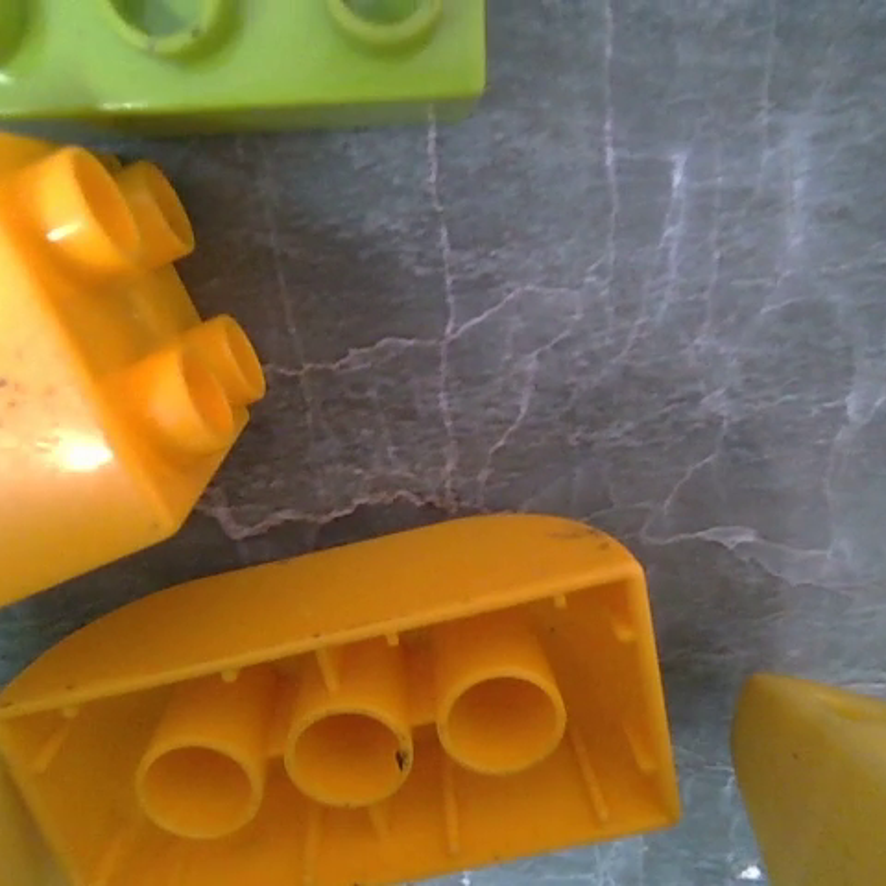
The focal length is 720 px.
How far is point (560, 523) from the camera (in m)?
0.081
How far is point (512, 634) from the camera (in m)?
0.074
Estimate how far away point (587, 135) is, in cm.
7.6
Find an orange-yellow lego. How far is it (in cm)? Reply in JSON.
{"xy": [34, 401], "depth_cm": 5.0}
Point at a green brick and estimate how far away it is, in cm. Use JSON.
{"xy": [174, 65], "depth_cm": 5.6}
